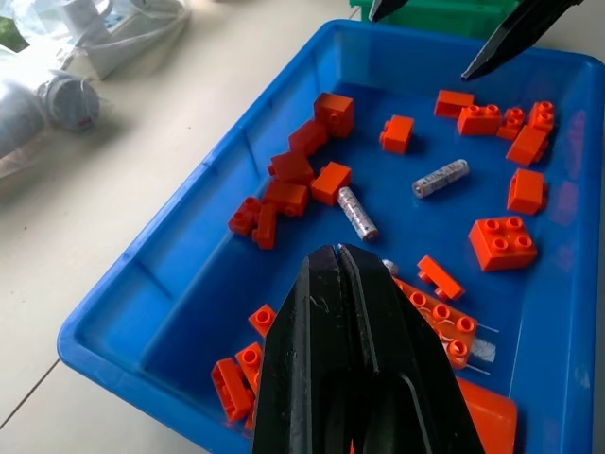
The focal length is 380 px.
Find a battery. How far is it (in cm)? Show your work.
Location: (457, 169)
Edge pixels: (413, 192), (467, 165)
Size in pixels = √((467 - 413)² + (192 - 165)²) = 60 px
Real size ≈ 4.7 cm
Distance = focal length × real size / size in pixels = 380 × 4.7 / 60 = 29.8 cm
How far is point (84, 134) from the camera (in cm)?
36.5
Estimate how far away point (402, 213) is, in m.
0.273
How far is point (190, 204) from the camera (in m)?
0.232
